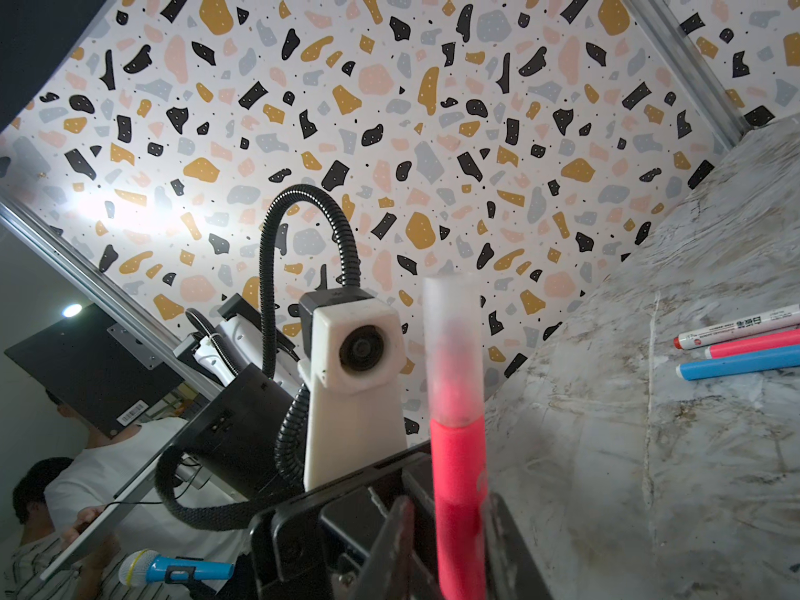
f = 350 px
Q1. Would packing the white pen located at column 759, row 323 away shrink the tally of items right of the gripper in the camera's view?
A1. yes

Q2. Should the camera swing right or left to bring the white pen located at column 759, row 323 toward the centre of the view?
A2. right

